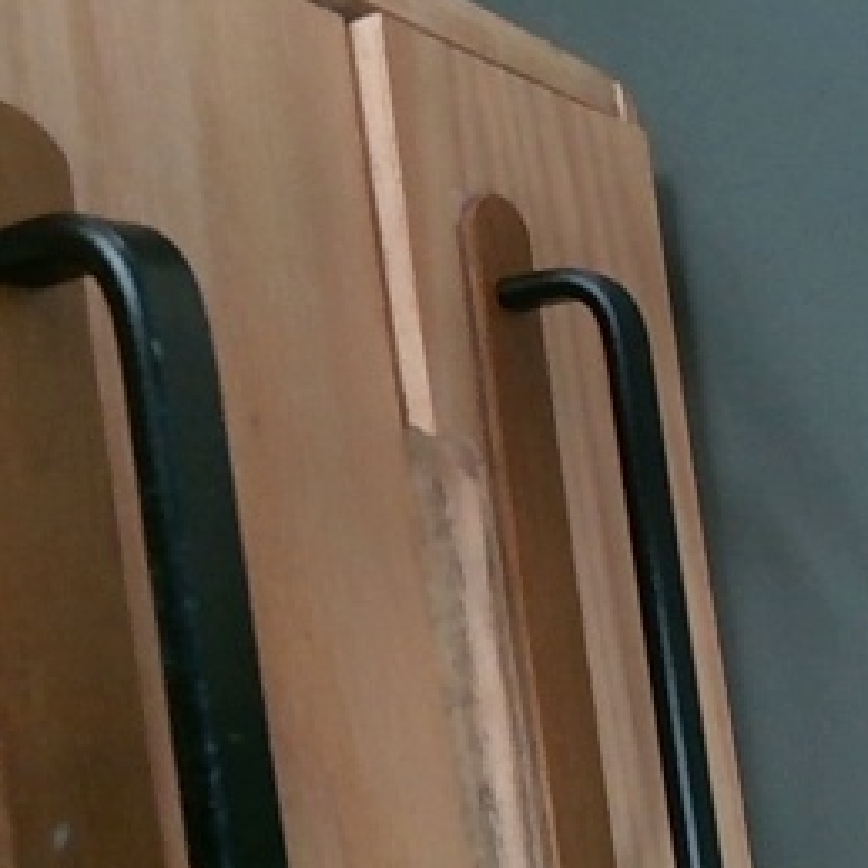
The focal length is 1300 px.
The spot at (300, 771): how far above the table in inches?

8.6 inches

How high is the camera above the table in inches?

15.8 inches

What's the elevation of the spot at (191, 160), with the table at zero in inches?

8.8 inches

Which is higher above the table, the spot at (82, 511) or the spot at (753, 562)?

The spot at (82, 511)

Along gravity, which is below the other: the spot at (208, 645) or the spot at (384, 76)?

The spot at (384, 76)

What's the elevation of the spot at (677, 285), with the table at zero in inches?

0.0 inches

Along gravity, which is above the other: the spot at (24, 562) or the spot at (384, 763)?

The spot at (24, 562)

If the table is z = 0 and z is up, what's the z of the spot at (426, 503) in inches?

6.4 inches

